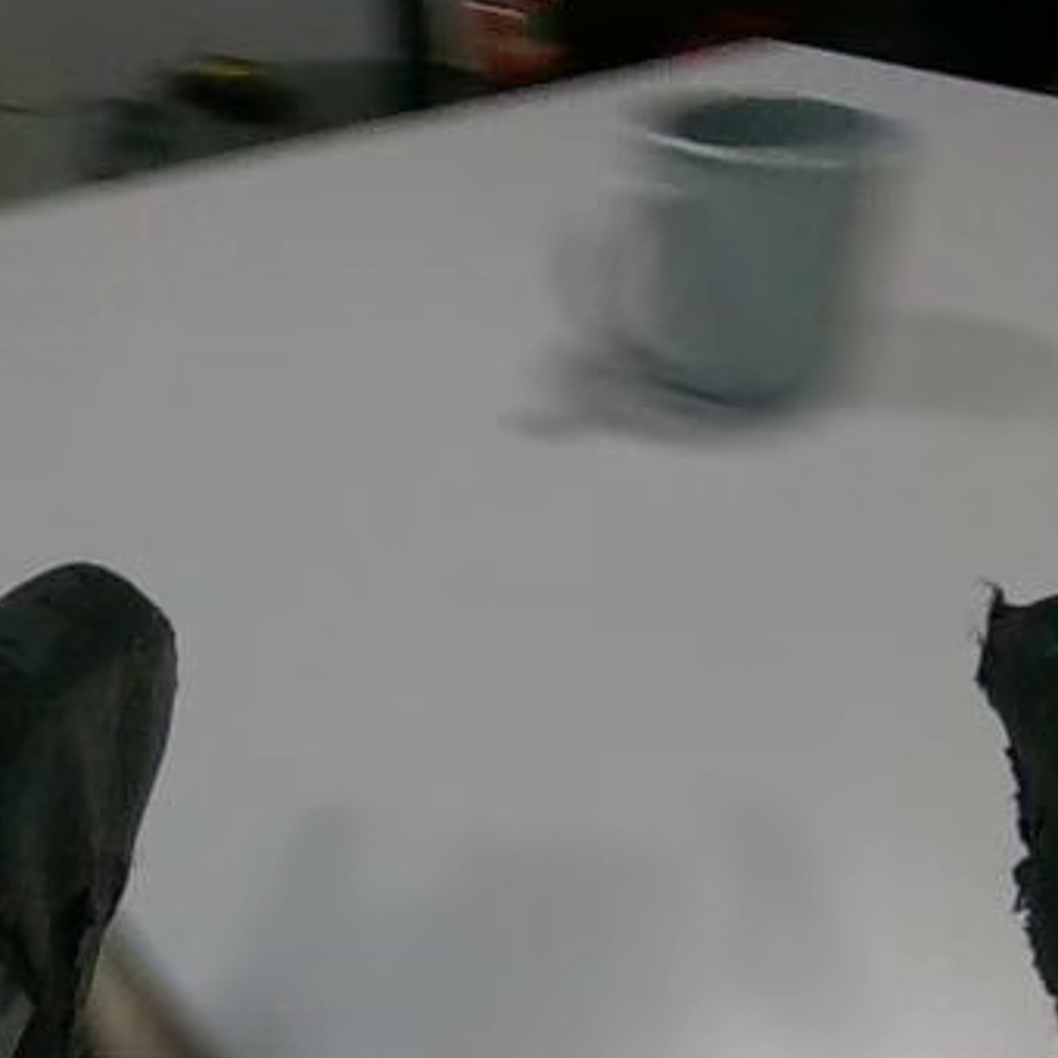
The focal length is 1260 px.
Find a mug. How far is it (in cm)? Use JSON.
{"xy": [763, 185], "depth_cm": 36.6}
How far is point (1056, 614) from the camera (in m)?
0.09
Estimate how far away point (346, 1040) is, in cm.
21.6
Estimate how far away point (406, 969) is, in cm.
22.9
